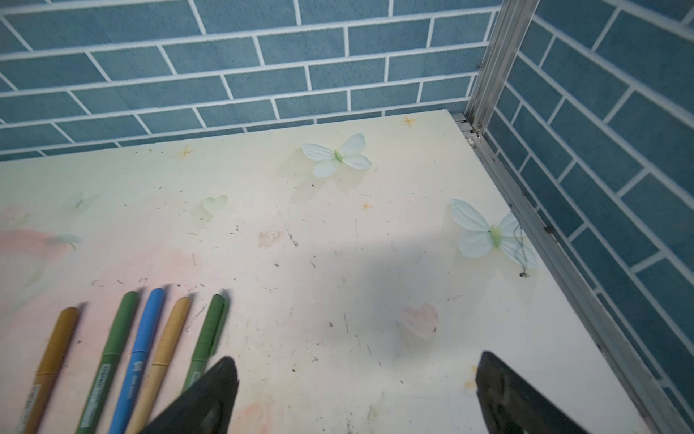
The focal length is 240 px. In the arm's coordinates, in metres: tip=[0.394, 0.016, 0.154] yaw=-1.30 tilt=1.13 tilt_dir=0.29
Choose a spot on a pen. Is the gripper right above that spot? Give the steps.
Pen: pixel (176, 318)
Going straight down, the gripper lands at: (356, 401)
Gap right in the image ≈ -0.180 m
Gap up in the image ≈ 0.061 m
Image right, in the arm's axes = (cos(yaw), sin(yaw)) = (cos(-1.30), sin(-1.30)) = (0.267, -0.964)
Image up, in the arm's axes = (-sin(yaw), cos(yaw)) = (0.964, 0.267)
Move = gap right × image right + gap up × image up = -0.180 × (0.267, -0.964) + 0.061 × (0.964, 0.267) = (0.011, 0.190) m
Target = tip + move = (0.394, 0.016) + (0.011, 0.190) = (0.405, 0.206) m
Distance to move = √(0.011² + 0.190²) = 0.190 m
Lined up (within 0.02 m)? 0.190 ≥ 0.02, so no
